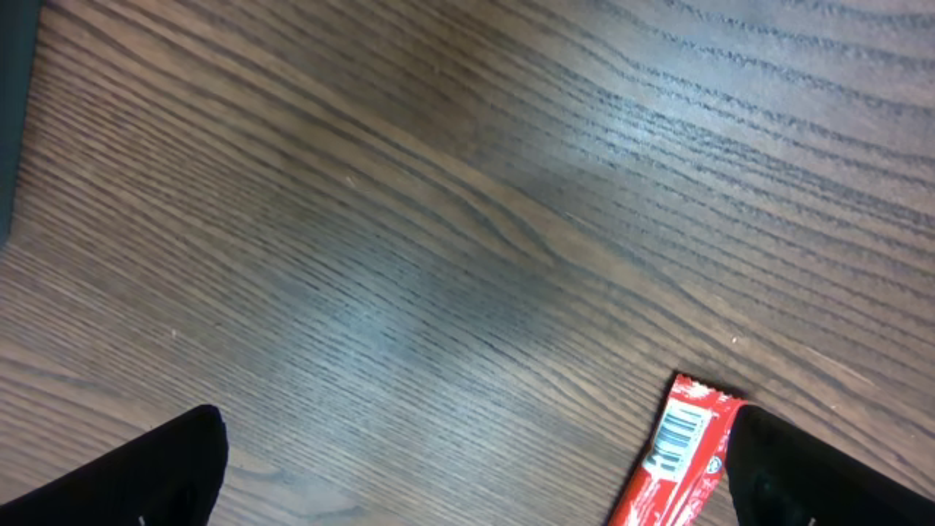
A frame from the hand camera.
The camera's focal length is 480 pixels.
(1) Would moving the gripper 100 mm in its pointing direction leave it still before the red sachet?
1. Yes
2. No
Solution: 2. No
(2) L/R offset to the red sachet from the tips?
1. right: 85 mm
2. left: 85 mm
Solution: 1. right: 85 mm
